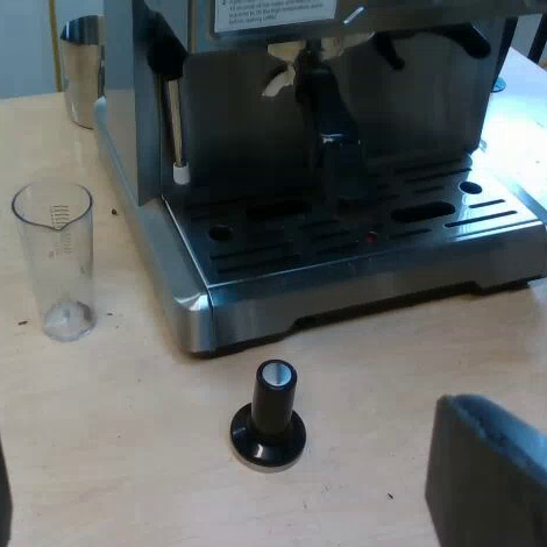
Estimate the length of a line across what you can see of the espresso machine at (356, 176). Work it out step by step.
Real size ≈ 32.7 cm
Endpoints: (112, 176), (498, 176)
Size in pixels = 498 − 112 = 386 px
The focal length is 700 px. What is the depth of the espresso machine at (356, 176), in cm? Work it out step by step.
Distance = focal length × real size ÷ size in pixels = 700 × 32.7 ÷ 386 = 59.3 cm
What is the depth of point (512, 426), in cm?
10.1
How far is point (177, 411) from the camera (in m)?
0.480
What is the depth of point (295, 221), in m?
0.545
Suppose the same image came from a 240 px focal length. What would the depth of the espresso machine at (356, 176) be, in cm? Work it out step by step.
Distance = focal length × real size ÷ size in pixels = 240 × 32.7 ÷ 386 = 20.3 cm
